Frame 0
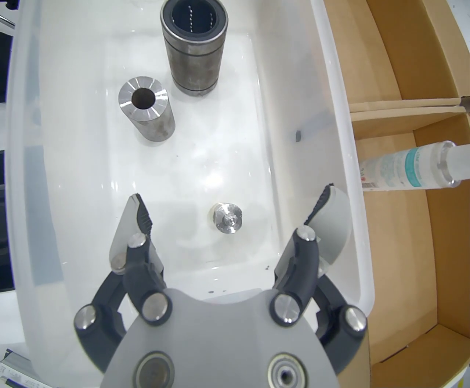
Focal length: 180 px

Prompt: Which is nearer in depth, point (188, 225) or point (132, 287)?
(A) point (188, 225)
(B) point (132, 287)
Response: (B) point (132, 287)

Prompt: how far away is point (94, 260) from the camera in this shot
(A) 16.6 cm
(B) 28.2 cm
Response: (A) 16.6 cm

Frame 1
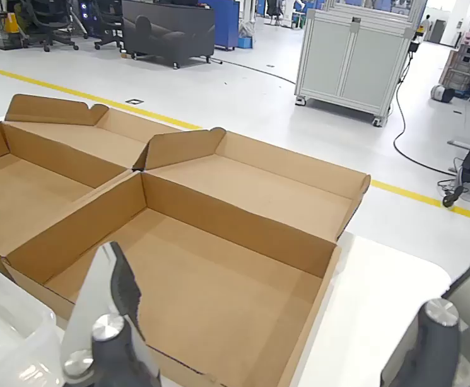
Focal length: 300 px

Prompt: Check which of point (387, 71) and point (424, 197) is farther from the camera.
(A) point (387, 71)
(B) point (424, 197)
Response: (A) point (387, 71)

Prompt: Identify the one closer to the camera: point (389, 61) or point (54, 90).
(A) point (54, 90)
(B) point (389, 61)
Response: (B) point (389, 61)

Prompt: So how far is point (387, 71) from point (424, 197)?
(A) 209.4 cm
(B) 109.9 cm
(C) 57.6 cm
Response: (B) 109.9 cm

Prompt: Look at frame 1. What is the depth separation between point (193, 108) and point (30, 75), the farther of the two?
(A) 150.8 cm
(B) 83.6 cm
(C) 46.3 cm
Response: (C) 46.3 cm

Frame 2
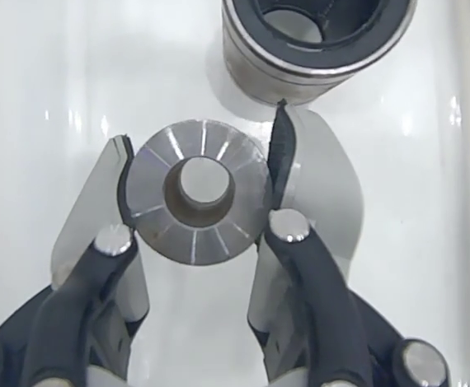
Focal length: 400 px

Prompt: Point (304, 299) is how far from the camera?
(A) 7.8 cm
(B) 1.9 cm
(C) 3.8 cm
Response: (A) 7.8 cm

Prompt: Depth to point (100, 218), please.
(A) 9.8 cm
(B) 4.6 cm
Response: (A) 9.8 cm

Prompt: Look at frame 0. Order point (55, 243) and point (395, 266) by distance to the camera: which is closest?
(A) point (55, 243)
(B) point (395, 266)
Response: (A) point (55, 243)

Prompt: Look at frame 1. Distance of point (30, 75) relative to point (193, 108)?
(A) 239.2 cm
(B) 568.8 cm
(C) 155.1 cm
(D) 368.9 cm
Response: (C) 155.1 cm

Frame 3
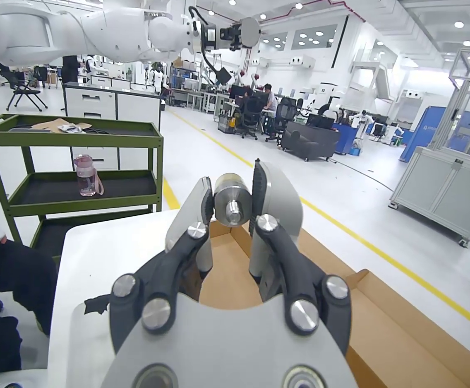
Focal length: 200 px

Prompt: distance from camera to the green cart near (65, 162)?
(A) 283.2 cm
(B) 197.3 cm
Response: (B) 197.3 cm

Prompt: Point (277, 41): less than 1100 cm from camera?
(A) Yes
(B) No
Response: (A) Yes

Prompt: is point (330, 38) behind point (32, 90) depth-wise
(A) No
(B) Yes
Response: (B) Yes

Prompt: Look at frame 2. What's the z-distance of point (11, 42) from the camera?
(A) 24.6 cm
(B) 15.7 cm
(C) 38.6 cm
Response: (B) 15.7 cm

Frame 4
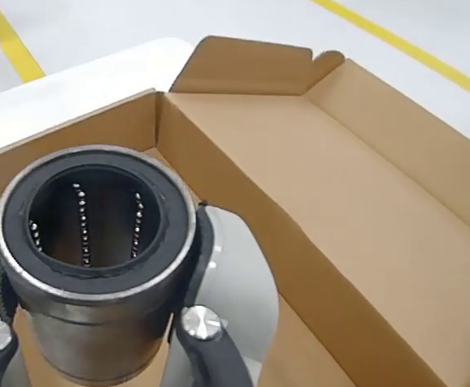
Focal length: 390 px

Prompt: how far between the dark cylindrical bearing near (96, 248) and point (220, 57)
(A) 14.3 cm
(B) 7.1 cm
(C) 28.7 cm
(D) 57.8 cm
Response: (C) 28.7 cm

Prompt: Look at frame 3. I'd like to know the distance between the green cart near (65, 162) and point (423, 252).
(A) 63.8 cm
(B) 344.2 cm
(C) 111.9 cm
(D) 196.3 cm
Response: (B) 344.2 cm

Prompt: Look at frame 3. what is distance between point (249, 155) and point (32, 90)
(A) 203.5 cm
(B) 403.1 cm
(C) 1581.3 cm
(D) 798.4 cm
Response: (B) 403.1 cm

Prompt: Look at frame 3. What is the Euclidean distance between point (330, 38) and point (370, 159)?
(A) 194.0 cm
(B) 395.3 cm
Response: (B) 395.3 cm

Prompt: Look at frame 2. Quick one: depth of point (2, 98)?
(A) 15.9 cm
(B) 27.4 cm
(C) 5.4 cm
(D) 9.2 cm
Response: (A) 15.9 cm

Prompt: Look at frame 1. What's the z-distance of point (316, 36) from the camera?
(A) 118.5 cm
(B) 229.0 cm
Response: (B) 229.0 cm

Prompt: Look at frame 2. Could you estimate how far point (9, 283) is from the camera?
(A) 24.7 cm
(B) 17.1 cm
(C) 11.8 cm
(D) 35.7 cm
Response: (B) 17.1 cm

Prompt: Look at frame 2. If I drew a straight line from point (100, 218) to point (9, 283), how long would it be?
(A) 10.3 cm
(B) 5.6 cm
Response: (A) 10.3 cm

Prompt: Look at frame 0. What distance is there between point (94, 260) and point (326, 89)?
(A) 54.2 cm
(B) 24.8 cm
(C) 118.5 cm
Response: (B) 24.8 cm

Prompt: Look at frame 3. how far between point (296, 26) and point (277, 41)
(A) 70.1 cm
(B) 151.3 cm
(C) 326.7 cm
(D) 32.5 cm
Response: (A) 70.1 cm

